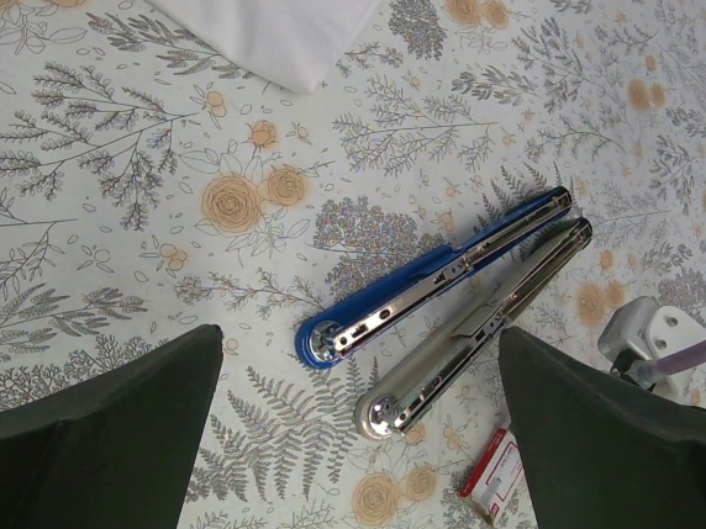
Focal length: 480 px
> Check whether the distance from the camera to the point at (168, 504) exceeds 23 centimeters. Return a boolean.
False
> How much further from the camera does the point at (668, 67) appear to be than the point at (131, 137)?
28.4 centimeters behind.
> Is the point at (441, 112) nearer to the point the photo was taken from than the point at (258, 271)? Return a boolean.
False
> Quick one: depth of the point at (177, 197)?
Roughly 30.9 centimeters.
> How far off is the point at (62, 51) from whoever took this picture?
Depth: 28.8 centimeters.
